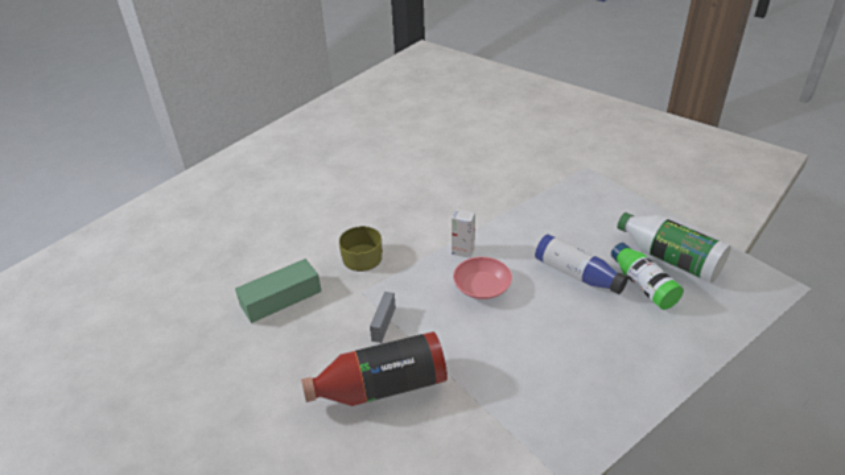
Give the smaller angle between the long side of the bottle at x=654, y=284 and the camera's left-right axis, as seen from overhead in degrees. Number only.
64
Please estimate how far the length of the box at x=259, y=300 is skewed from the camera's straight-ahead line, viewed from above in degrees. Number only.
59
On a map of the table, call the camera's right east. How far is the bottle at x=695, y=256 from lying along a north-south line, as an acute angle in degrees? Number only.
46
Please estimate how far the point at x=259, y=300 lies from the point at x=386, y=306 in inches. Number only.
7
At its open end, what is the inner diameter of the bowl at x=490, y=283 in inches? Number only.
3
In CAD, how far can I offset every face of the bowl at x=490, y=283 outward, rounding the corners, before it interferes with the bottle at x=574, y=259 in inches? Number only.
2
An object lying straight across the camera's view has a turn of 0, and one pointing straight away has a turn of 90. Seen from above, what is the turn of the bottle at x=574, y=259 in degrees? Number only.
41
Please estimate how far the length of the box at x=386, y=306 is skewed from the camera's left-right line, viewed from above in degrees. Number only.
75
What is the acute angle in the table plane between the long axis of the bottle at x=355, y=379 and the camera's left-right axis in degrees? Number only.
16
